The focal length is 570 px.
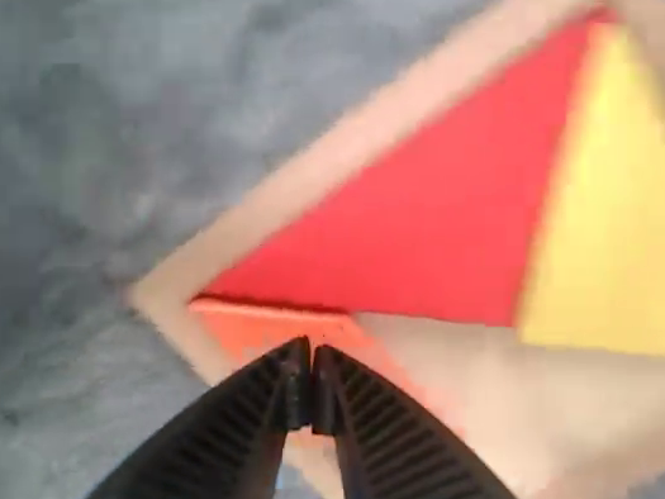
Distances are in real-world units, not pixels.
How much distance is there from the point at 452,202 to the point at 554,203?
0.074 feet

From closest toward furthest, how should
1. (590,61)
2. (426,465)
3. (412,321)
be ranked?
(426,465) < (590,61) < (412,321)

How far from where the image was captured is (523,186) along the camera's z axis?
0.421 feet

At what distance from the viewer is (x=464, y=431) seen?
0.498 feet

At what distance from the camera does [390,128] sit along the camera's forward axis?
0.127 m

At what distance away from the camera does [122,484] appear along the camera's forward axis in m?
0.083

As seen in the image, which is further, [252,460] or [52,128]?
[52,128]

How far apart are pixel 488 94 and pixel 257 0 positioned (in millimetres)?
53

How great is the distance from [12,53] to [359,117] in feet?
0.248

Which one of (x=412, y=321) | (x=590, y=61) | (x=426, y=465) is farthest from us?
(x=412, y=321)

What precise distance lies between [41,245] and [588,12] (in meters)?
0.131

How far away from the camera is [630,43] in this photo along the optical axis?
0.121 metres

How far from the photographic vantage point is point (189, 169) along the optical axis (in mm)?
132

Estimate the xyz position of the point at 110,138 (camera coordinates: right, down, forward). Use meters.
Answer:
(-0.050, -0.025, 0.130)

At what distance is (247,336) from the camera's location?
0.452 ft

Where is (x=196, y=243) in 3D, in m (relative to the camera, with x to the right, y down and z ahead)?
(-0.032, -0.001, 0.136)

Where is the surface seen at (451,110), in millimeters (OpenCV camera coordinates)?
(26, -30, 125)

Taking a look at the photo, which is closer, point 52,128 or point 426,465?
point 426,465

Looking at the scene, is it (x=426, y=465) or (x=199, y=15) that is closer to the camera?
(x=426, y=465)

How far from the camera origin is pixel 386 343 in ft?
0.472

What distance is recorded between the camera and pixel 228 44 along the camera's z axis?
0.412ft

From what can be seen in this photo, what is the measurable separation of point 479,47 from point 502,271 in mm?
50

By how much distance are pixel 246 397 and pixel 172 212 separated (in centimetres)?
5.1
